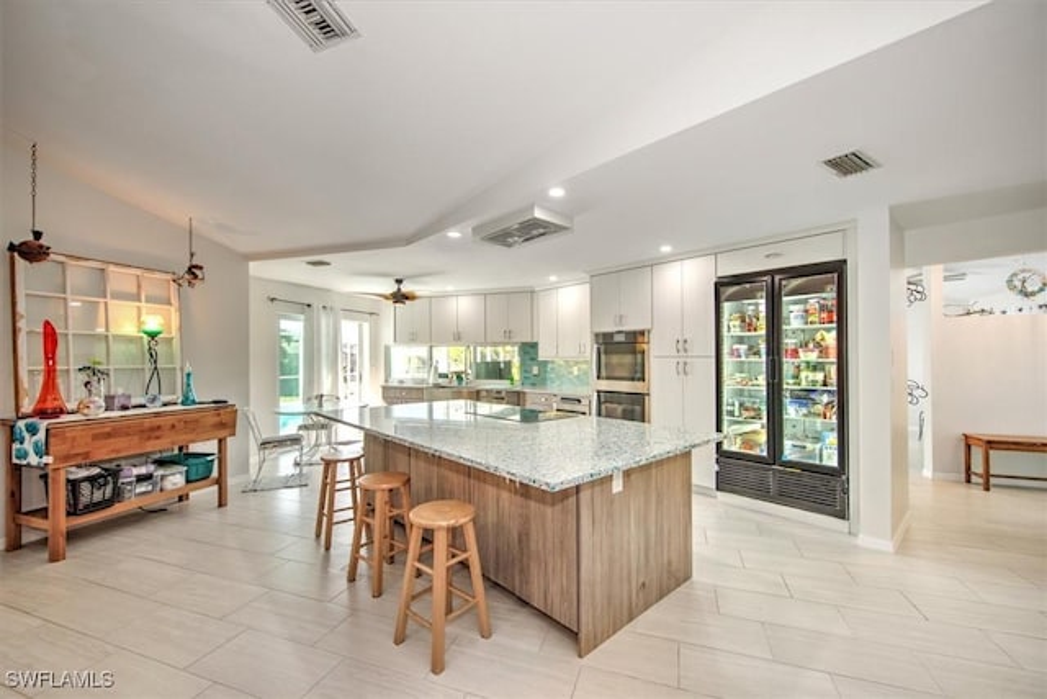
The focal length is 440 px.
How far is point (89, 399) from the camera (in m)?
3.250
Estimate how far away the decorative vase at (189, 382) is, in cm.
398.2
